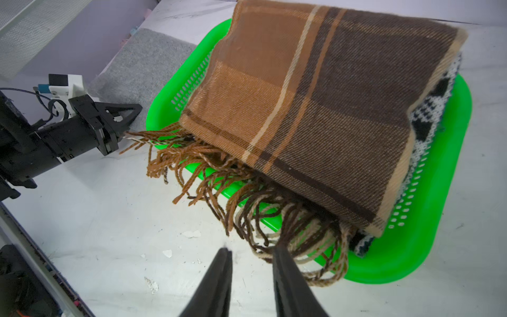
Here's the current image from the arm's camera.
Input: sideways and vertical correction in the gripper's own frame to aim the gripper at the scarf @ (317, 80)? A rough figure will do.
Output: 8 cm to the right and 7 cm up
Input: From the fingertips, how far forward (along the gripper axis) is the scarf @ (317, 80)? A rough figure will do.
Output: ~17 cm
